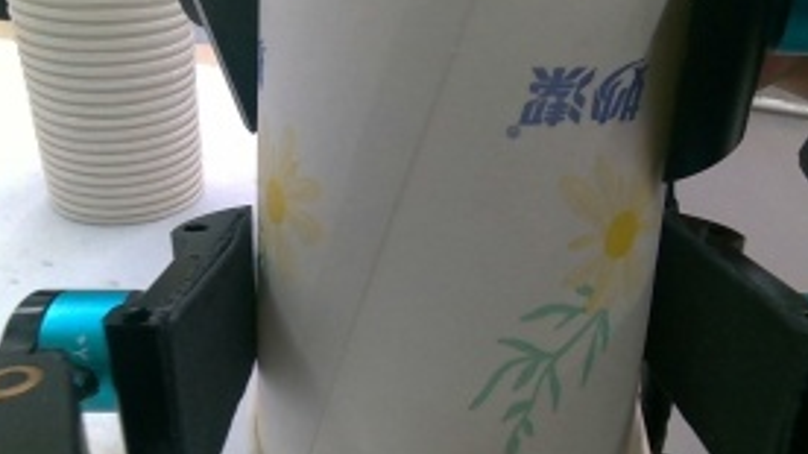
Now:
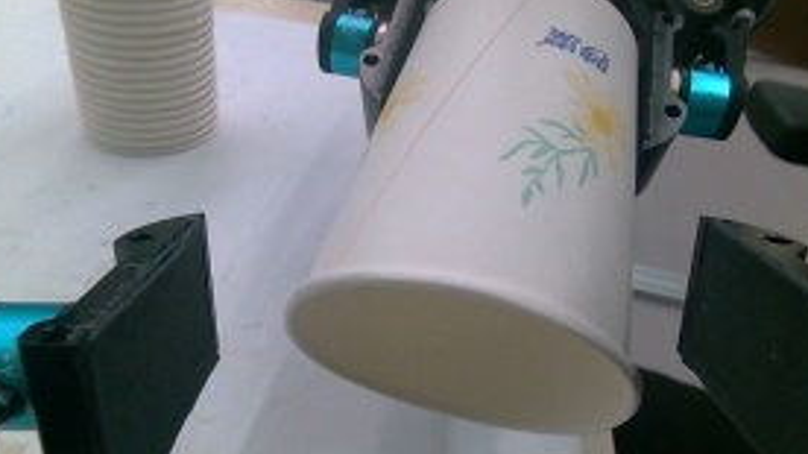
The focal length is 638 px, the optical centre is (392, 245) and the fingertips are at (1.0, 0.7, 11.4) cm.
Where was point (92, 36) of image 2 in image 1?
[54, 92]
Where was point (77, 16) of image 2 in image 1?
[37, 69]
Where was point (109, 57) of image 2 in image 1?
[73, 114]
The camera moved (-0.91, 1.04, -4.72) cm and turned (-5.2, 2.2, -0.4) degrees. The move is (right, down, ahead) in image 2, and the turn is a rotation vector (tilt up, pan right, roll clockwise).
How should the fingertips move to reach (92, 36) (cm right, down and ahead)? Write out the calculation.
In image 1: (54, 92)
Lens distortion: small
Corrected for the turn = (54, 92) rotated by (5.2, -2.2, 0.4) degrees = (14, 23)
Parallax in x = 14 - 92 = -78 px
Pixels from centre = 14 - 392 = -378 px
Depth = (focal length * move right - pixels from centre * move ahead) / parallax = (638 * (-0.91) - (-378) * (-4.72)) / (-78) = (-580.58 - 1784.16) / (-78) = -2364.74 / (-78) = 30.3 cm
Right of the camera: about -14.4 cm
Down from the camera: about -10.0 cm
From the fingertips = (right, down, depth) - fingertips = (-14.4, -10.0, 30.3) - (1.0, 0.7, 11.4) = (-15.4, -10.7, 18.9) cm
Is that point where the fingertips would close? no
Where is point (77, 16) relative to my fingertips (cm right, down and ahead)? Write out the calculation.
In image 1: (37, 69)
Lens distortion: small
Corrected for the turn = (37, 69) rotated by (5.2, -2.2, 0.4) degrees = (-6, -3)
Parallax in x = -6 - 77 = -83 px
Pixels from centre = -6 - 392 = -398 px
Depth = (focal length * move right - pixels from centre * move ahead) / parallax = (638 * (-0.91) - (-398) * (-4.72)) / (-83) = (-580.58 - 1878.56) / (-83) = -2459.14 / (-83) = 29.6 cm
Right of the camera: about -14.8 cm
Down from the camera: about -10.8 cm
From the fingertips = (right, down, depth) - fingertips = (-14.8, -10.8, 29.6) - (1.0, 0.7, 11.4) = (-15.8, -11.5, 18.2) cm
Is that point where the fingertips would close? no
